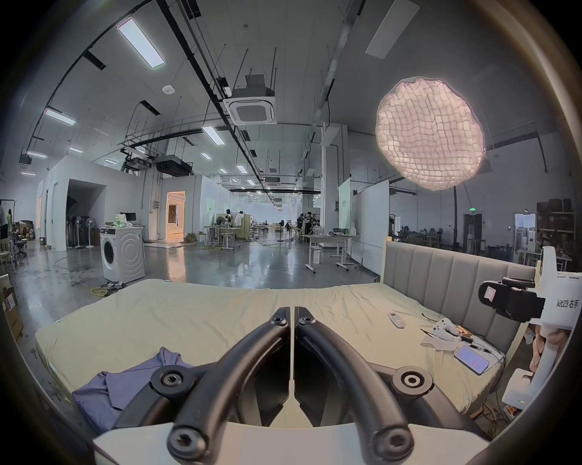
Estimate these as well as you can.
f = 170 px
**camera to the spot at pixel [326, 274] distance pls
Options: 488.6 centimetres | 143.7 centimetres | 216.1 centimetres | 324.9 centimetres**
324.9 centimetres

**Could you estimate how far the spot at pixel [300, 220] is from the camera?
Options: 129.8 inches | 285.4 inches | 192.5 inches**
285.4 inches

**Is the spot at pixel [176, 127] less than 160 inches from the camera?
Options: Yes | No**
No

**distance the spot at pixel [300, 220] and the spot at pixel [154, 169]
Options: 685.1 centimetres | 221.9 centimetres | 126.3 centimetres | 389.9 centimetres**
685.1 centimetres

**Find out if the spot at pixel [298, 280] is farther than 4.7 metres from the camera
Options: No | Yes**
No

